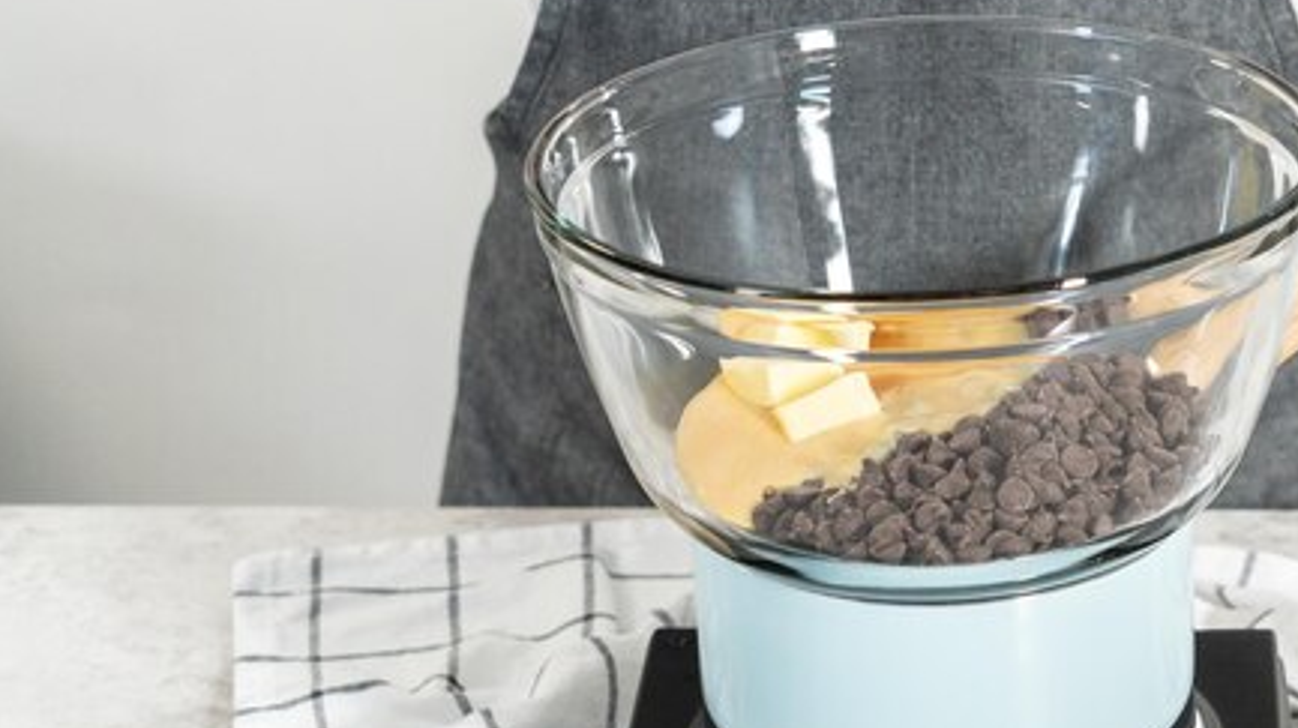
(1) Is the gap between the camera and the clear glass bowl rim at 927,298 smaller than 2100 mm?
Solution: yes
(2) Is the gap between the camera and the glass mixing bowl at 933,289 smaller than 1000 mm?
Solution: no
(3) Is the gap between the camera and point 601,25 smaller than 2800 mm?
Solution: yes
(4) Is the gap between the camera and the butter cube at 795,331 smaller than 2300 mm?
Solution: yes
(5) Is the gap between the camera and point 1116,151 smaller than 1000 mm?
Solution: no
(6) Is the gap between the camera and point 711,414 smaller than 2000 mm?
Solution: yes
